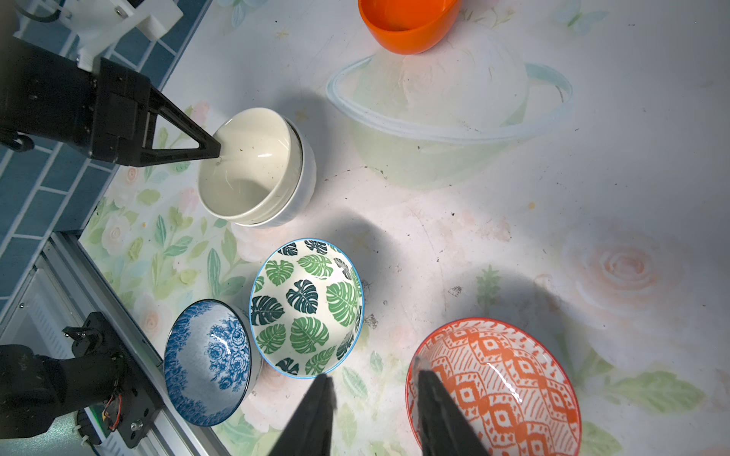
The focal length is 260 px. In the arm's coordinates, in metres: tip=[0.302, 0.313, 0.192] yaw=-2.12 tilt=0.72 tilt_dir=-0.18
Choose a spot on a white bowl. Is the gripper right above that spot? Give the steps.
White bowl: pixel (308, 170)
Going straight down, the gripper lands at: (421, 323)
Offset right in the image ~ -0.103 m
Offset up in the image ~ 0.144 m
Image right, in the arm's axes = (cos(yaw), sin(yaw)) = (cos(-2.12), sin(-2.12)) = (-0.522, -0.853)
Image up, in the arm's axes = (-sin(yaw), cos(yaw)) = (0.853, -0.522)
Move = offset right * image right + offset up * image up = -0.103 * (-0.522, -0.853) + 0.144 * (0.853, -0.522) = (0.177, 0.013) m
Goal = tip + move = (0.302, 0.313) + (0.177, 0.013) = (0.479, 0.326) m
Distance to move = sqrt(0.177**2 + 0.013**2) = 0.177 m
Lined up (within 0.02 m)? 0.177 >= 0.02, so no
